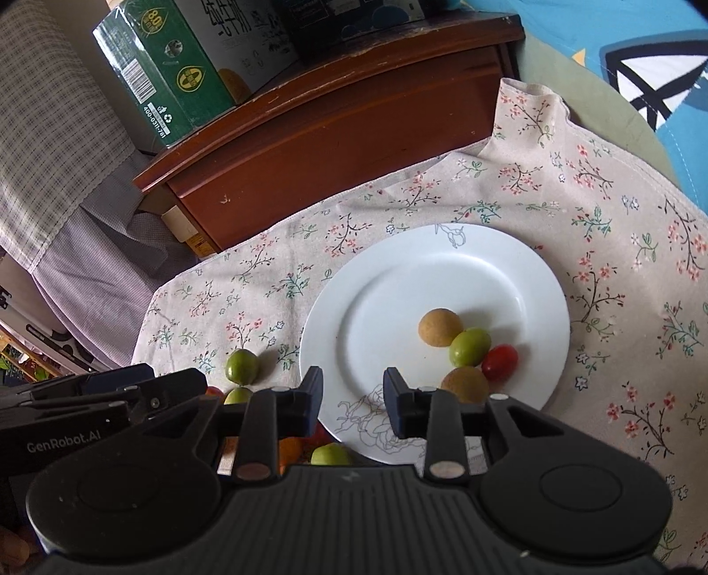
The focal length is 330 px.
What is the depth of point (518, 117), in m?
0.263
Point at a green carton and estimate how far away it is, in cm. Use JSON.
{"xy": [151, 48], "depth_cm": 22.2}
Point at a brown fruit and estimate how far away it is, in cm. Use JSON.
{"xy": [441, 324], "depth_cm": 21.2}
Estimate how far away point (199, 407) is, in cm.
8.3
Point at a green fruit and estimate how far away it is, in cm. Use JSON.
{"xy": [470, 346], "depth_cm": 19.5}
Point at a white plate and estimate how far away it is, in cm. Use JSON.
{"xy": [478, 272], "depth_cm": 25.0}
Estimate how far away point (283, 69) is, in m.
0.411
